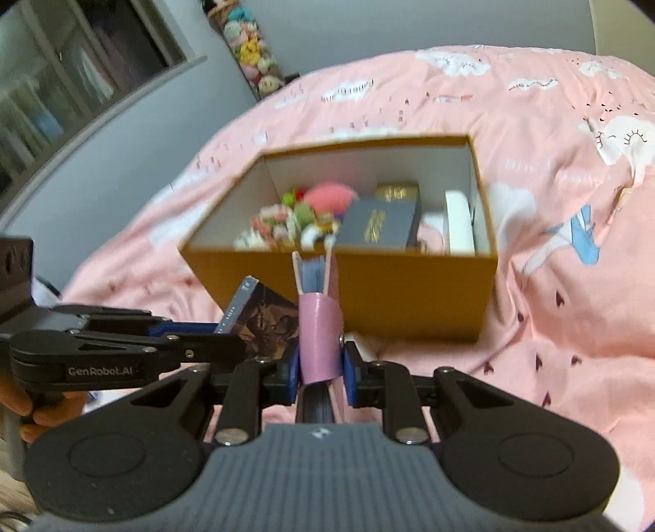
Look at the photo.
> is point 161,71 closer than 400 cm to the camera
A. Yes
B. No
A.
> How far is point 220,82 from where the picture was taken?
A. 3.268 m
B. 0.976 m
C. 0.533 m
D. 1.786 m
D.
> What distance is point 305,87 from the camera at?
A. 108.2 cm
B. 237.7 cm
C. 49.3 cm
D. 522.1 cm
A.
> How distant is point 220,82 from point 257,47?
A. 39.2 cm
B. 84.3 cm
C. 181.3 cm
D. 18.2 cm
A.
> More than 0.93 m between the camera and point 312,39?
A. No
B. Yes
B.
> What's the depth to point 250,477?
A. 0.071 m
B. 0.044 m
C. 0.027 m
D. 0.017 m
B.
